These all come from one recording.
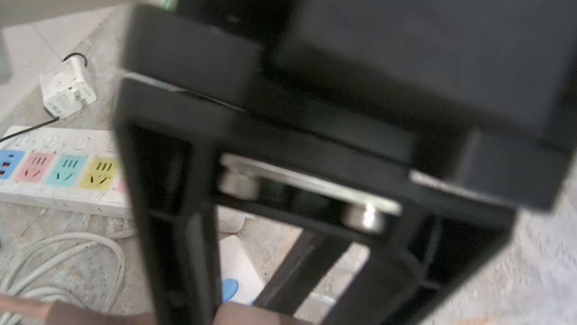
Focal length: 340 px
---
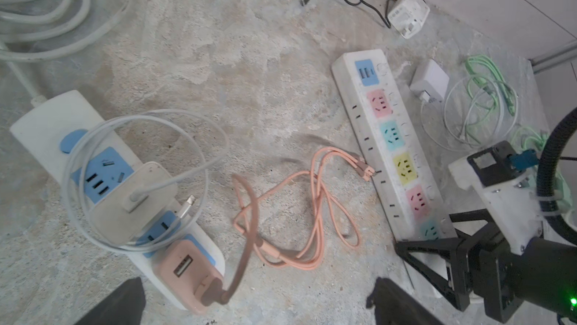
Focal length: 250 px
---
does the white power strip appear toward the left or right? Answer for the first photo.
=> Left.
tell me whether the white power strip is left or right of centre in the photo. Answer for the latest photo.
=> Right.
